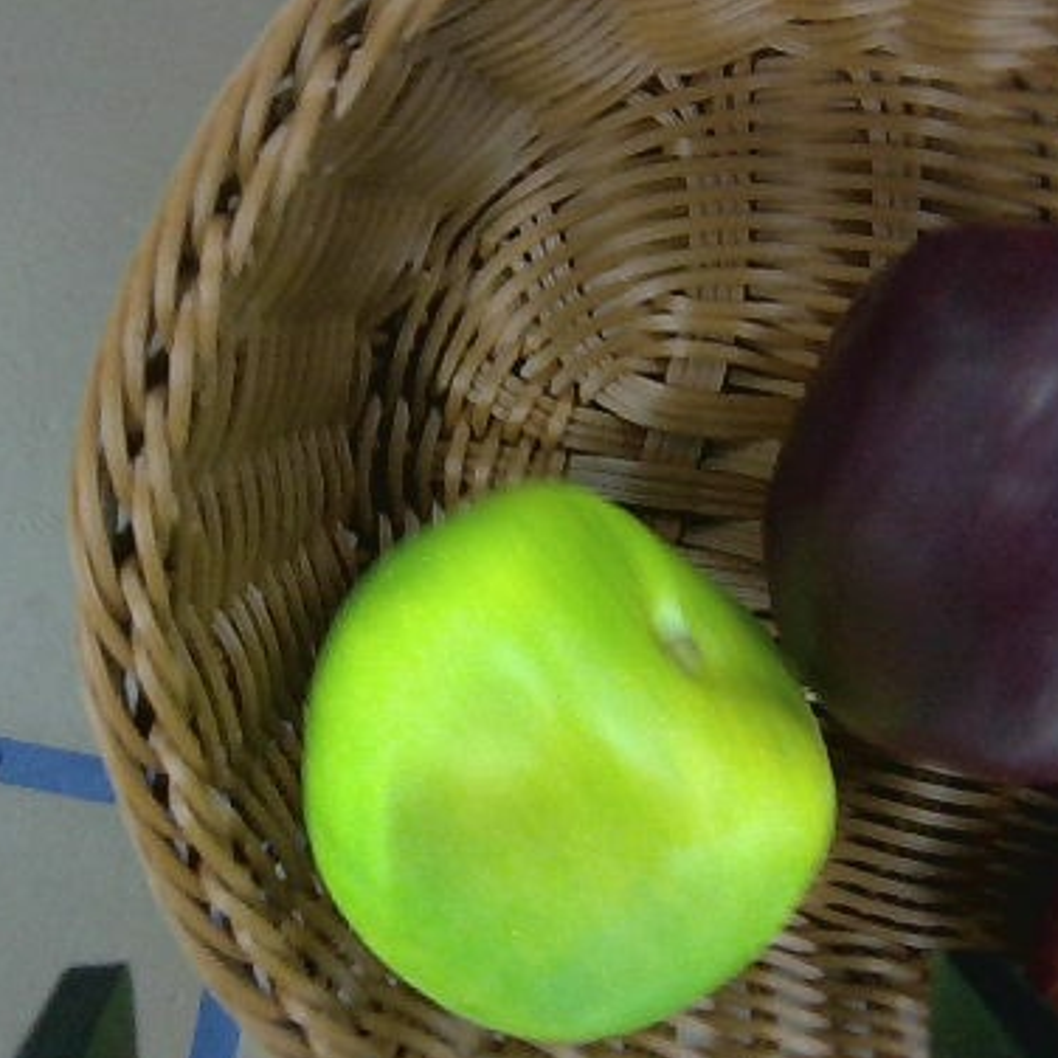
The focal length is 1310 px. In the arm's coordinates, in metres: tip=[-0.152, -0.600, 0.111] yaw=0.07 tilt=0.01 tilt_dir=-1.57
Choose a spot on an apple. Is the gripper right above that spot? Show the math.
Apple: pixel (569, 783)
Spot straight below the gripper: (509, 880)
Error right in the image ≈ 0.009 m
Error up in the image ≈ 0.015 m
Image right, in the arm's axes = (cos(yaw), sin(yaw)) = (cos(0.07), sin(0.07)) = (0.998, 0.070)
Image up, in the arm's axes = (-sin(yaw), cos(yaw)) = (-0.070, 0.998)
Move = error right × image right + error up × image up = 0.009 × (0.998, 0.070) + 0.015 × (-0.070, 0.998) = (0.008, 0.016) m
New position = tip + move = (-0.152, -0.600) + (0.008, 0.016) = (-0.144, -0.584) m
Distance to move = √(0.008² + 0.016²) = 0.018 m
Lined up (within 0.02 m)? 0.018 < 0.02, so yes
